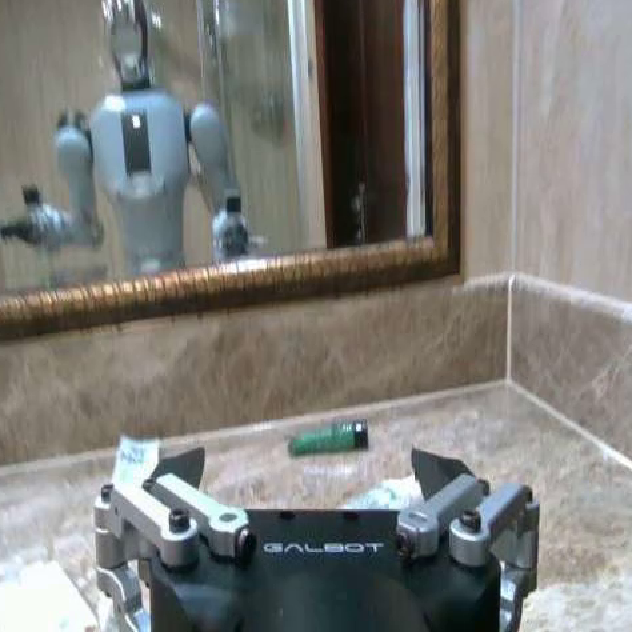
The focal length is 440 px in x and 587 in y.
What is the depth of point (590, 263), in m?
0.51
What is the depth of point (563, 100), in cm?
53.4
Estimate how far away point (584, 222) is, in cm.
51.6
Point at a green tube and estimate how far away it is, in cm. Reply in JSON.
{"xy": [328, 439], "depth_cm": 54.6}
